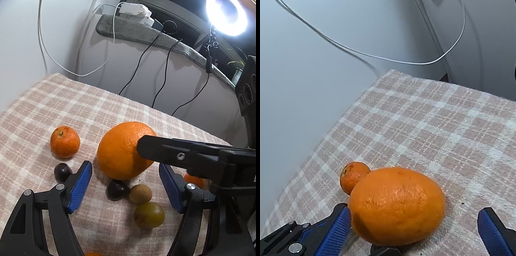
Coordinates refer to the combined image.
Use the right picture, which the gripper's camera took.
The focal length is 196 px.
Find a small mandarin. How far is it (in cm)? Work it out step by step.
Position in the image: (353, 176)
Opposite edges: (341, 187), (363, 162)
Span in the image = sqrt((363 - 341)**2 + (187 - 162)**2) = 33 px
Physical span ~ 3.6 cm
Distance = focal length * physical span / span in the image = 196 * 3.6 / 33 = 21.4 cm
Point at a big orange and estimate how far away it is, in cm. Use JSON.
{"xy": [397, 206], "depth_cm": 11.8}
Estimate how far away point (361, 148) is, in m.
0.260
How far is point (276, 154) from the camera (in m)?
0.270
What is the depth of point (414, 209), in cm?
12.0
